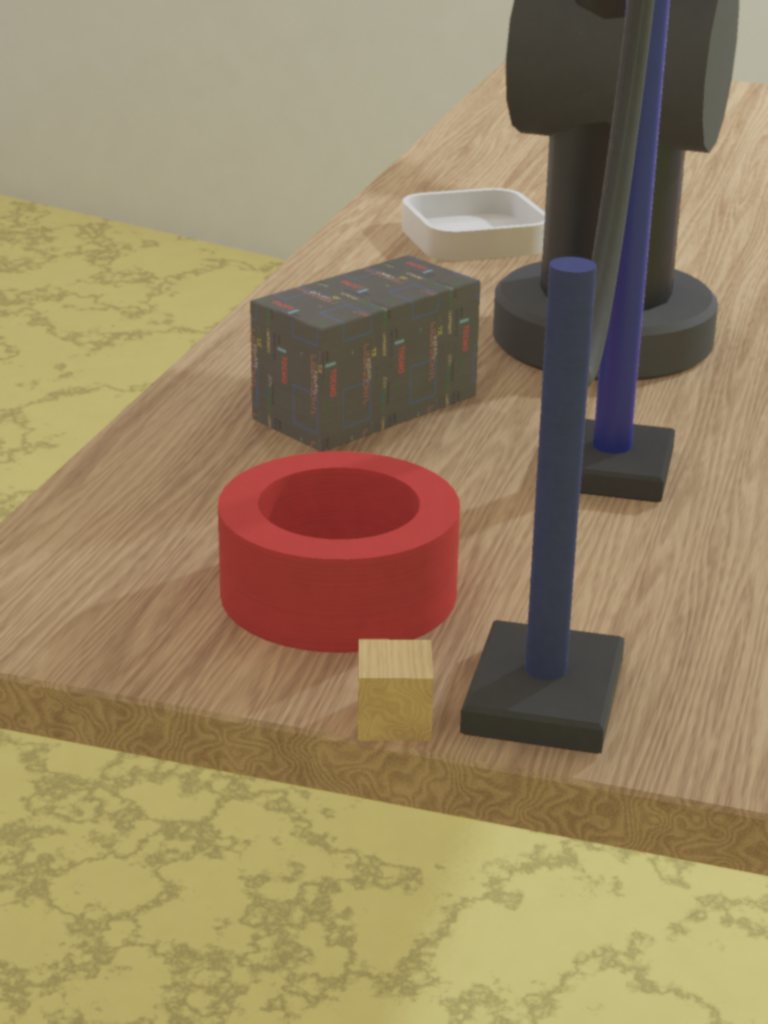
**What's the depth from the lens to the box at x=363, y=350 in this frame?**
About 1002 mm.

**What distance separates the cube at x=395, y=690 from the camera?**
742 mm, roughly.

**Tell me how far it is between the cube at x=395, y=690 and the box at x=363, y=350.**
I'd say 307 mm.

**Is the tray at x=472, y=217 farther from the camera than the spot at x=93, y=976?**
No

